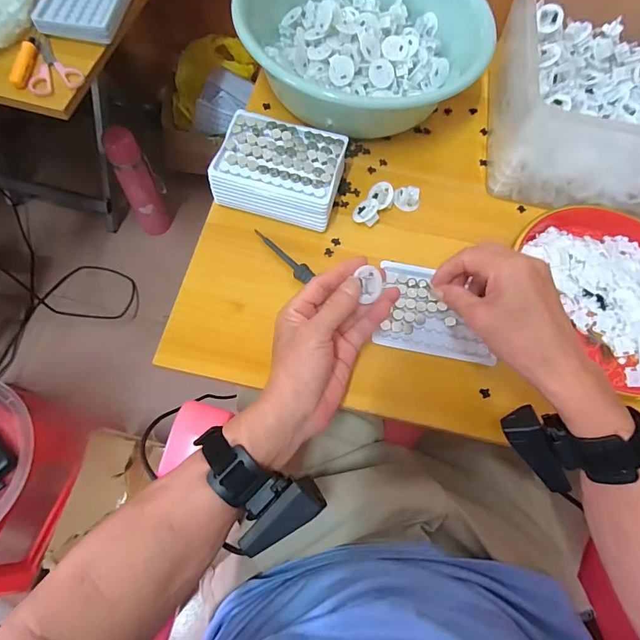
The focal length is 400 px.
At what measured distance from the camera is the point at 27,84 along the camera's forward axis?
46.5 cm

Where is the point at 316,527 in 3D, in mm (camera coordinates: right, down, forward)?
(-4, 182, 359)

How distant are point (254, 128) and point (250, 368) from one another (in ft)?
0.83

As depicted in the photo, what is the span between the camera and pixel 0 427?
0.52 m

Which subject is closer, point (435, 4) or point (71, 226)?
point (435, 4)

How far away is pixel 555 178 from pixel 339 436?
37.0cm

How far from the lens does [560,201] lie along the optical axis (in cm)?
47.5

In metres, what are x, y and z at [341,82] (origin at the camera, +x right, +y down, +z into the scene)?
(0.026, -0.290, 0.485)

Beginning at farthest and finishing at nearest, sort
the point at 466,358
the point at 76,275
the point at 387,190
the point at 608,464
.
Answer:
the point at 76,275 → the point at 387,190 → the point at 466,358 → the point at 608,464

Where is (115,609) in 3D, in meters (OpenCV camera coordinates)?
(-0.133, 0.187, 0.264)

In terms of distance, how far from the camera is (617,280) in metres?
0.43

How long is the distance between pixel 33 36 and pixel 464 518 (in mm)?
725

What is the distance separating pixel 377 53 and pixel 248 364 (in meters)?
0.40

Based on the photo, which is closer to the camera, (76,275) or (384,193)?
(384,193)

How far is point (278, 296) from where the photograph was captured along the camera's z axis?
42.7 centimetres

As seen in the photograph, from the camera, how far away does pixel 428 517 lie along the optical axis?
0.37m

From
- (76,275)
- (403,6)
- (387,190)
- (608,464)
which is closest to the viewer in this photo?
(608,464)

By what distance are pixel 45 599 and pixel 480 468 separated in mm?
398

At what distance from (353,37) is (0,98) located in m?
0.42

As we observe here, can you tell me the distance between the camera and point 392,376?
0.42 m

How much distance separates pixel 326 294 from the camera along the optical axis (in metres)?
0.35

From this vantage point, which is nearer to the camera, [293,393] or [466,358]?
[293,393]

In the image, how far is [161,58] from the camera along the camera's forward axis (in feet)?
2.95
